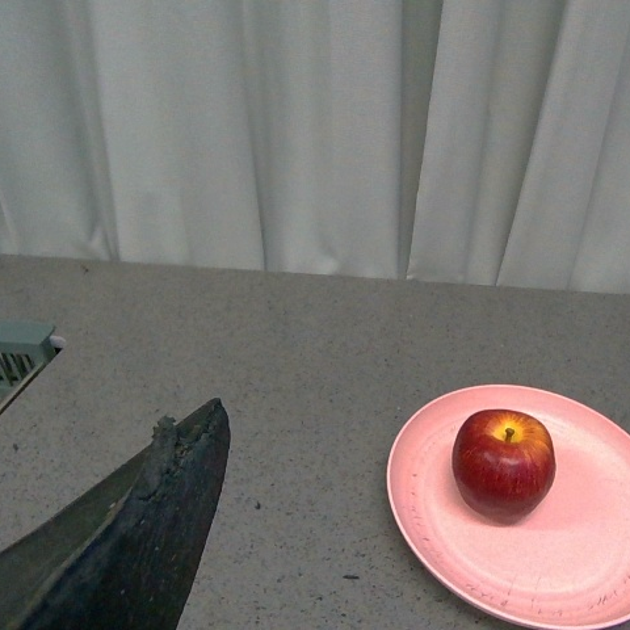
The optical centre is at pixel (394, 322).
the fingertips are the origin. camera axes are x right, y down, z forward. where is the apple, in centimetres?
(6.7, 8.0, 27.0)

